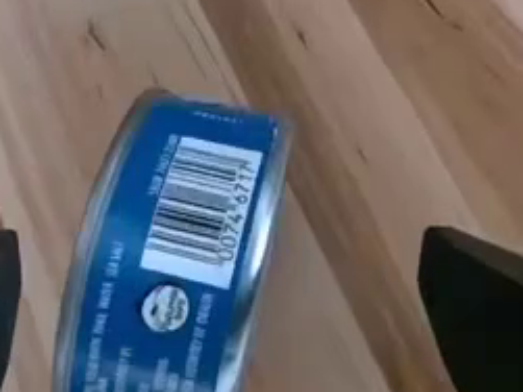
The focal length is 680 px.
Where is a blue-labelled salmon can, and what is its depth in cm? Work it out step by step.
Location: (167, 267)
Opposite edges: (72, 264), (256, 304)
Size in pixels = sqrt((256 - 72)^2 + (304 - 264)^2) = 188 px
Physical size ≈ 3.4 cm
Depth = focal length * physical size / size in pixels = 680 * 3.4 / 188 = 12.3 cm
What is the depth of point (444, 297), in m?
0.099
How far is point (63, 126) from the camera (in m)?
0.225
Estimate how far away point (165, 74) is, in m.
0.226
